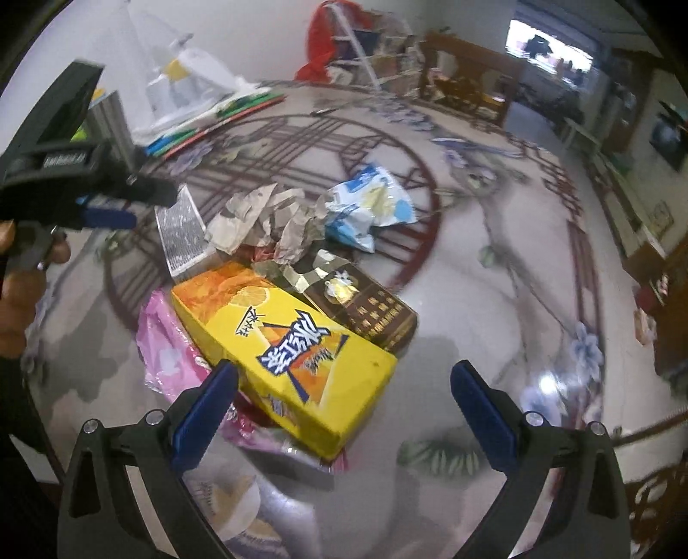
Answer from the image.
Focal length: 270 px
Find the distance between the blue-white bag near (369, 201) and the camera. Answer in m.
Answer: 0.211
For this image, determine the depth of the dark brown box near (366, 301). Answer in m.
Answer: 0.171
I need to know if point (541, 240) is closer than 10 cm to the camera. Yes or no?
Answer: no
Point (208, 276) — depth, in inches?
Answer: 6.1
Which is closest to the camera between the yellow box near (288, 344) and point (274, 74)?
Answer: yellow box near (288, 344)
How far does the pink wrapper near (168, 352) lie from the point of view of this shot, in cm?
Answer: 12.8
